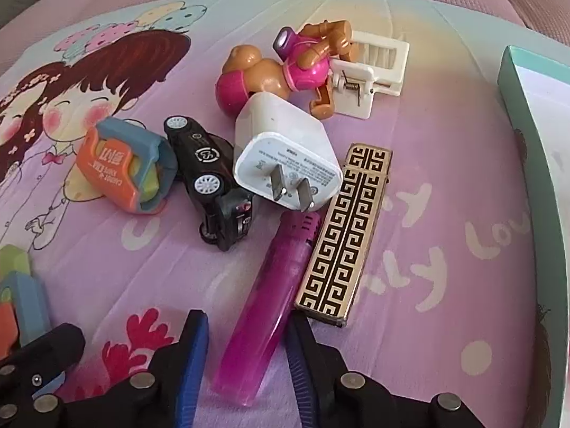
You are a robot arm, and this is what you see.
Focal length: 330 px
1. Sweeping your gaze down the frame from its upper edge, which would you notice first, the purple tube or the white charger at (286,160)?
The white charger.
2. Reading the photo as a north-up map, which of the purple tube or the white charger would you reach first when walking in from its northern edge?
The white charger.
